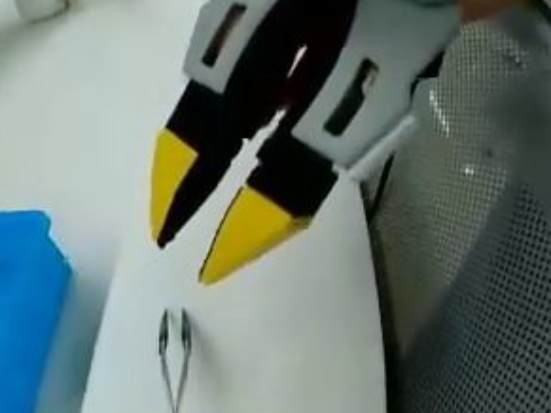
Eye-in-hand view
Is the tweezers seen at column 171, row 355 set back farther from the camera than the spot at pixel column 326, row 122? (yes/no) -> Yes
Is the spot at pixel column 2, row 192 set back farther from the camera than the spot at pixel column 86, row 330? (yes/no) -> Yes
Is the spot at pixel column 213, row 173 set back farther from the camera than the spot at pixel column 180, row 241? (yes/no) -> No
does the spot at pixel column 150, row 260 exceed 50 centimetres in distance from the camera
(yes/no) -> No
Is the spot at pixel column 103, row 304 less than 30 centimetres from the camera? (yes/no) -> Yes
